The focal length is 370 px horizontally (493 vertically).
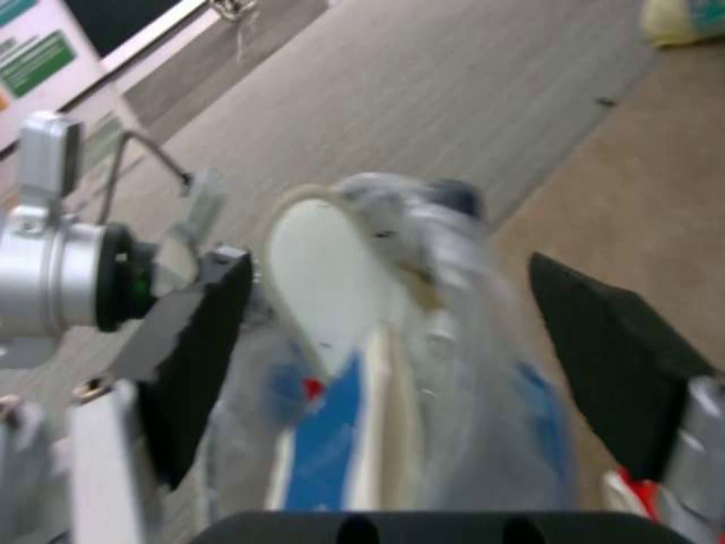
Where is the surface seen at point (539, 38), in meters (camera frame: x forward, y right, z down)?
(0.804, 0.390, -0.386)

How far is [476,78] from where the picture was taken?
84.1 centimetres

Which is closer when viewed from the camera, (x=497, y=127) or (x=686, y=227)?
(x=686, y=227)

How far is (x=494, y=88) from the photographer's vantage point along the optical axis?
79.6 centimetres

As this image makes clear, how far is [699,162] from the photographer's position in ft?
1.655

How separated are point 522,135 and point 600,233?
0.227 meters

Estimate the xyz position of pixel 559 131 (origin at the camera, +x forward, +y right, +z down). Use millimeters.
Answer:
(658, 356, -190)

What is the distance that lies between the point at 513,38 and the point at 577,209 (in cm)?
42.7

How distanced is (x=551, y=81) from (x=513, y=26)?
21.3cm

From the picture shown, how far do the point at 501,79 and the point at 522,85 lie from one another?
0.053 m

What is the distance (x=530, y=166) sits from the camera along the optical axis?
66.3 cm

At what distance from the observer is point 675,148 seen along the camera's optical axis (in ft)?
1.746

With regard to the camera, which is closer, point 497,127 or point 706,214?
point 706,214

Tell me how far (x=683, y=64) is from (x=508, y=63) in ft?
1.016

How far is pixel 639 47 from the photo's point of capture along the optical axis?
2.166ft

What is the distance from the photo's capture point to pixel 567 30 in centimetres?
77.4

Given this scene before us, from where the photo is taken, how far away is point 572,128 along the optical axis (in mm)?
645

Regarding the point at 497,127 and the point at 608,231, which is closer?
the point at 608,231

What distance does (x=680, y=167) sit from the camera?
1.690 feet

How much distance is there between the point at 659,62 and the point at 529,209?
0.951 ft

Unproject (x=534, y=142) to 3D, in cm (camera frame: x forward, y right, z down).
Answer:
(68.2, 32.0, -18.1)
